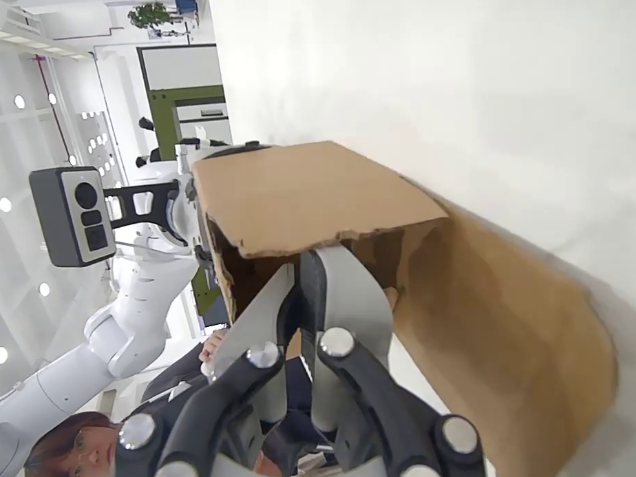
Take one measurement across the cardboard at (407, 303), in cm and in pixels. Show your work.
Actual span ~ 17.3 cm
Edges: (213, 159), (587, 436)
Span in the image = sqrt((587 - 213)**2 + (436 - 159)**2) = 465 px
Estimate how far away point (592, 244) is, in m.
0.063
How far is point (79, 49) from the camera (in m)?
4.562
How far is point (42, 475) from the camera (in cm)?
66.6
